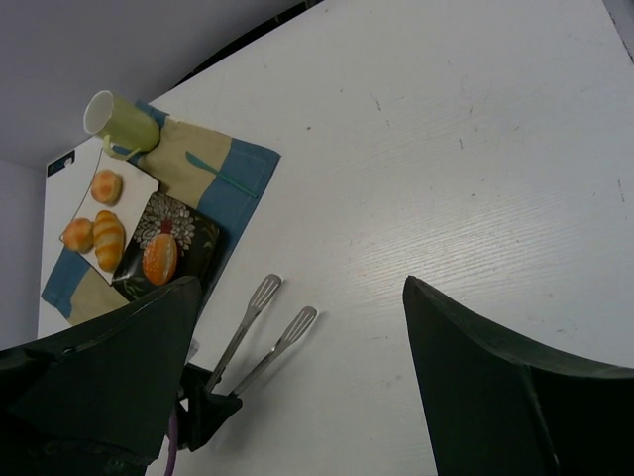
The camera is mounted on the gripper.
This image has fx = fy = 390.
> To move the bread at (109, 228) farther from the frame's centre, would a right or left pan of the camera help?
Right
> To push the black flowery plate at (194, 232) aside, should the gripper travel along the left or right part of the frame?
Left
